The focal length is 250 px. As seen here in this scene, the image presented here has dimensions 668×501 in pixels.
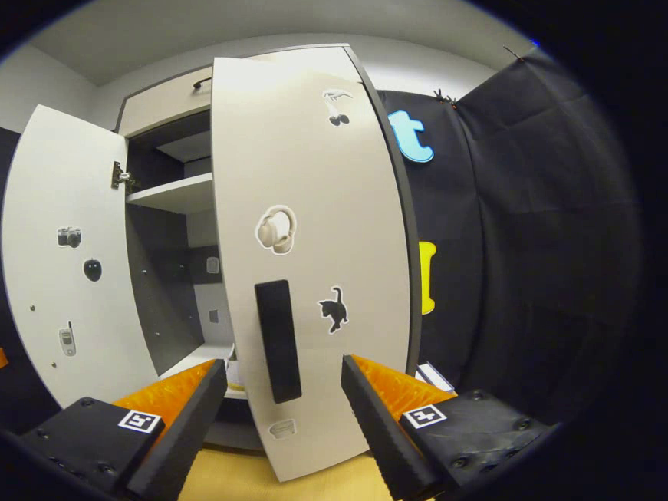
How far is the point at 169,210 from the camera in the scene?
530 millimetres

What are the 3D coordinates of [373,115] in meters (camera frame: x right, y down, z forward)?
(0.079, -0.254, 0.357)

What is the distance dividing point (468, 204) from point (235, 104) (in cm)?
107.5

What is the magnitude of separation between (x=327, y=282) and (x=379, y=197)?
155mm

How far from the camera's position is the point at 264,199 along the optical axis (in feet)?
0.862

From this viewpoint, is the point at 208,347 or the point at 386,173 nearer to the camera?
the point at 386,173

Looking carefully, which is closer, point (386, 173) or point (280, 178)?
point (280, 178)

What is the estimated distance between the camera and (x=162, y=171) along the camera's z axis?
487 mm

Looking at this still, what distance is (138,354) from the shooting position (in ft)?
1.051

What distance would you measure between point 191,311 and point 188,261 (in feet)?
0.543

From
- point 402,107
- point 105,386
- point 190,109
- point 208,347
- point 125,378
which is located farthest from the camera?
point 402,107

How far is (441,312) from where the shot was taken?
99.8cm

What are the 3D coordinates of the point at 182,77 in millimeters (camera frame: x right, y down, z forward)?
(-294, -434, 329)

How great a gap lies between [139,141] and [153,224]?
0.752ft

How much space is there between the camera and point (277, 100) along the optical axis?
27.7 centimetres

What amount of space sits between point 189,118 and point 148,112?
103 millimetres

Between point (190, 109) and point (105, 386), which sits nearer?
point (105, 386)

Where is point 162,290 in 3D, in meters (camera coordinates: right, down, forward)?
(-0.389, 0.108, 0.459)

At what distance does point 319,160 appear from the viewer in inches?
11.85

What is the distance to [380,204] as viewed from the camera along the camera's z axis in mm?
342

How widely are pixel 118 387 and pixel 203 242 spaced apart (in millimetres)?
506

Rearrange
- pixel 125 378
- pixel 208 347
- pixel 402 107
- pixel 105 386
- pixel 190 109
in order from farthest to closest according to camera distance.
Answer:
1. pixel 402 107
2. pixel 208 347
3. pixel 190 109
4. pixel 125 378
5. pixel 105 386

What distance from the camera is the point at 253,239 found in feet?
0.835
